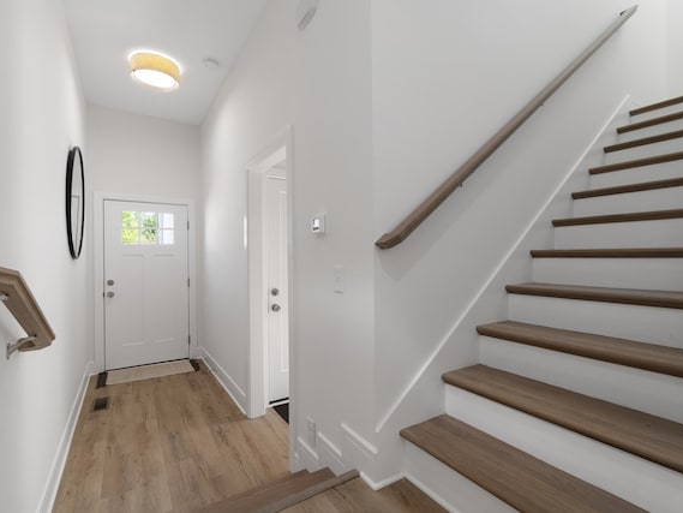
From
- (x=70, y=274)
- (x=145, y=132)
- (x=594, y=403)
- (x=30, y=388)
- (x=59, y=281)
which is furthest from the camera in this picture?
(x=145, y=132)

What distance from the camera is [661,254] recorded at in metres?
1.50

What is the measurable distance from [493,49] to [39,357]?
279 cm

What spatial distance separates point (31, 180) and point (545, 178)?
108 inches

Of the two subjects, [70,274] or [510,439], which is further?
[70,274]

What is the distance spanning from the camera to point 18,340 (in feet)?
4.26

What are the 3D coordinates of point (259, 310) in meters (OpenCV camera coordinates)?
(-0.68, 0.45, 2.82)

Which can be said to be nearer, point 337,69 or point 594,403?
point 594,403

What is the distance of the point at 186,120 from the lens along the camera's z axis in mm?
4319

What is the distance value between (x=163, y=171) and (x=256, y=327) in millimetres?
2667

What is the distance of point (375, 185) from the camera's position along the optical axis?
4.51 ft

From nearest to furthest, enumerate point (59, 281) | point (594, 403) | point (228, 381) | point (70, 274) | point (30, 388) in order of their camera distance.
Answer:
1. point (594, 403)
2. point (30, 388)
3. point (59, 281)
4. point (70, 274)
5. point (228, 381)

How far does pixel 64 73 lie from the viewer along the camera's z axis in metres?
2.46

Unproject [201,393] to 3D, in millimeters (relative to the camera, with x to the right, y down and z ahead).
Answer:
(-1385, 1349, 3363)

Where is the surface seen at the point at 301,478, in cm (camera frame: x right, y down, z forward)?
(-19, 105, 160)

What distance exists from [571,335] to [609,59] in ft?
7.37

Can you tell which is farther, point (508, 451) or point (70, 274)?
point (70, 274)

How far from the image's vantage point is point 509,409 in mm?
1293

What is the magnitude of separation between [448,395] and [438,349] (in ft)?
0.71

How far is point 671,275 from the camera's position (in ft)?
4.85

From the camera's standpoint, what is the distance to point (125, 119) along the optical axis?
13.3 feet

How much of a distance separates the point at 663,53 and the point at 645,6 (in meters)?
0.49

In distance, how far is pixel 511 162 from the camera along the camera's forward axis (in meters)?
1.84
